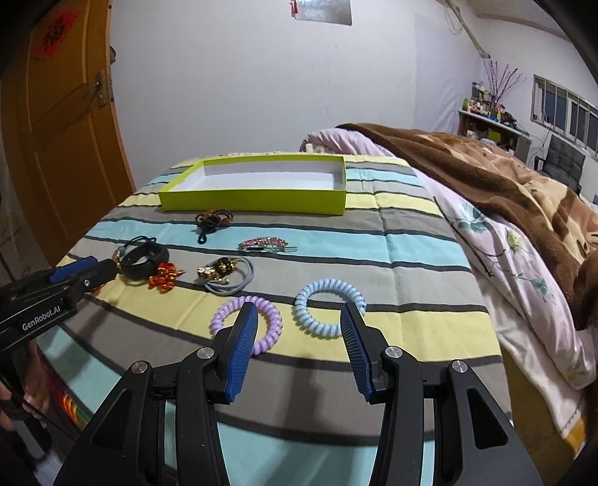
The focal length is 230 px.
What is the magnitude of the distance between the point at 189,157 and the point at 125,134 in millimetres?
469

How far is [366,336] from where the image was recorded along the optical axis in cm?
8.7

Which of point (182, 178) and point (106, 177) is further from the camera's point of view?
point (106, 177)

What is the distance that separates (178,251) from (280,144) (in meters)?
1.295

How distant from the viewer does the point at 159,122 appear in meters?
1.000

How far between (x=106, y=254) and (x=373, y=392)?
347 mm

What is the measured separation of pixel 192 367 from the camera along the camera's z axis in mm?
67

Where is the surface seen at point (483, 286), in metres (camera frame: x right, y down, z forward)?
(0.331, 0.062, 0.307)

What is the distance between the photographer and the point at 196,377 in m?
0.063

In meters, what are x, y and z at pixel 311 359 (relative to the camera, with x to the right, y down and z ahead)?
(0.010, 0.072, 0.142)

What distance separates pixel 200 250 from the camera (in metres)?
0.240

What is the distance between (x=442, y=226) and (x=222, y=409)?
30.0 centimetres

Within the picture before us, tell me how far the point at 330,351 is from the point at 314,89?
4.887ft

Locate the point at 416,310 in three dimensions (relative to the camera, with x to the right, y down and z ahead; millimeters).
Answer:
(97, 47, 163)

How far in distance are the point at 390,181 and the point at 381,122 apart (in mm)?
1445

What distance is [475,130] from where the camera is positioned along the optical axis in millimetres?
1540

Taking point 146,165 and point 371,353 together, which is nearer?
point 371,353

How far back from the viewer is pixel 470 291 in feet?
0.560

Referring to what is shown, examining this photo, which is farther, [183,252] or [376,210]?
[376,210]

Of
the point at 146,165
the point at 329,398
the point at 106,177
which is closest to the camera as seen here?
the point at 329,398

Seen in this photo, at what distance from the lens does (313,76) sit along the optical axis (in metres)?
1.116

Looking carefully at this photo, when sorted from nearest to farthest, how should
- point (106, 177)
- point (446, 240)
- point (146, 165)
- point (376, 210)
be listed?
point (446, 240) < point (376, 210) < point (106, 177) < point (146, 165)

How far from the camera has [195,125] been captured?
3.603 feet
